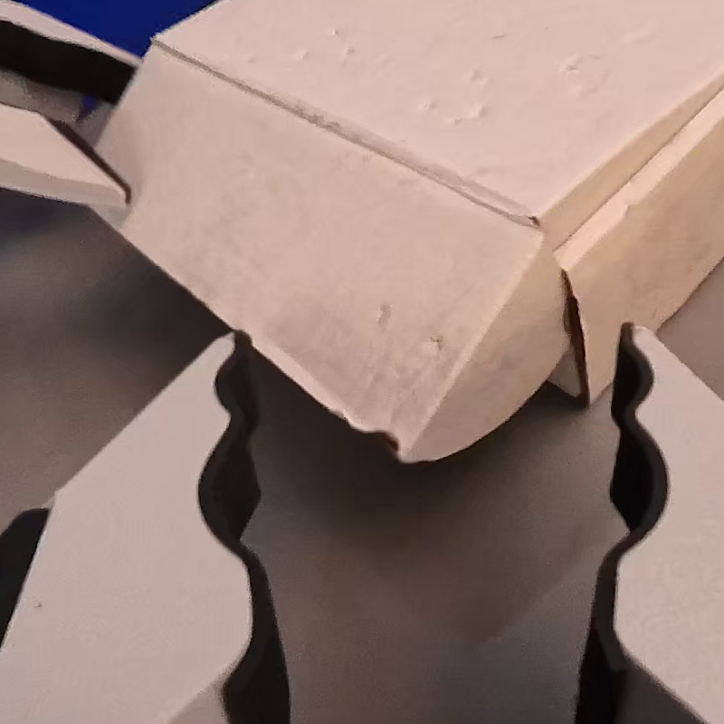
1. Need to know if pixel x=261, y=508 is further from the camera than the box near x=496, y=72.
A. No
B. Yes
B
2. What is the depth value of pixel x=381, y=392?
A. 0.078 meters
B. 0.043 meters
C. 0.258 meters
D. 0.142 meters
D
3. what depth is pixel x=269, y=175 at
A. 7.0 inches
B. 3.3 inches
A
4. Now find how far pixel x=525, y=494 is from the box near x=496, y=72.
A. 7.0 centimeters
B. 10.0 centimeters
B
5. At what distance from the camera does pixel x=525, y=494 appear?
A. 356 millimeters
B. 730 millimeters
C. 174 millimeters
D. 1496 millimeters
C
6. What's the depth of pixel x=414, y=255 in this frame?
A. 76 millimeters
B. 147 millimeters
B
